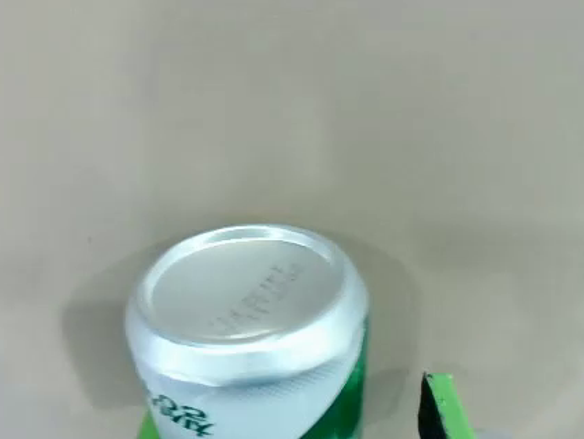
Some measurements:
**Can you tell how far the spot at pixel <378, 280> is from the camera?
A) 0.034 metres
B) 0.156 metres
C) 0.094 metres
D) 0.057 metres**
B)

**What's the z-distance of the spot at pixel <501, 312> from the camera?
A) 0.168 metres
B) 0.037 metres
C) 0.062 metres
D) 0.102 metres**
A)

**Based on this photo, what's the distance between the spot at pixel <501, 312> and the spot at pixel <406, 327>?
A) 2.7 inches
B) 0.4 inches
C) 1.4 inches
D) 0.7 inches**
C)

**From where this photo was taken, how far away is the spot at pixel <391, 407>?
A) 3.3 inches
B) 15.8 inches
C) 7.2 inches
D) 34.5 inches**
C)

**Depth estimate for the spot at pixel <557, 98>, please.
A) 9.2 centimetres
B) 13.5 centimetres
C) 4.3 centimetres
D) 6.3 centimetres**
B)

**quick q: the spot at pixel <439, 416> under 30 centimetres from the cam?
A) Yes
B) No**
A)

